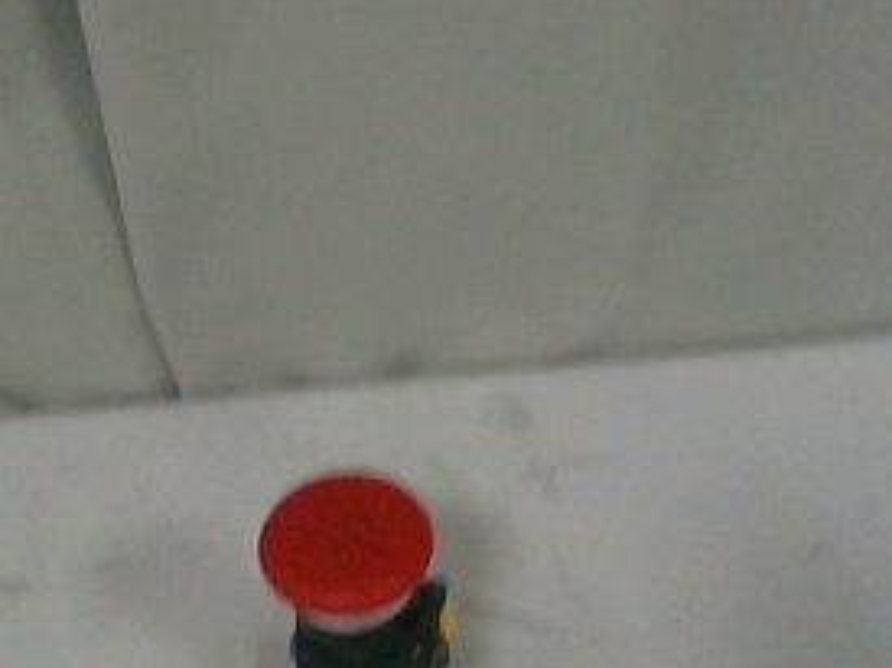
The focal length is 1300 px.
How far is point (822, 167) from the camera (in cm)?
33.0
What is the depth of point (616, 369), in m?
0.398
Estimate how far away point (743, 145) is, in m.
0.322
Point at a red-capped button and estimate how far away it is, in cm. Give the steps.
Location: (346, 542)
Endpoints: (258, 544), (431, 544)
Size in the image = 431 - 258 = 173 px
Real size ≈ 3.7 cm
Depth = focal length · real size / size in the image = 1300 · 3.7 / 173 = 27.8 cm
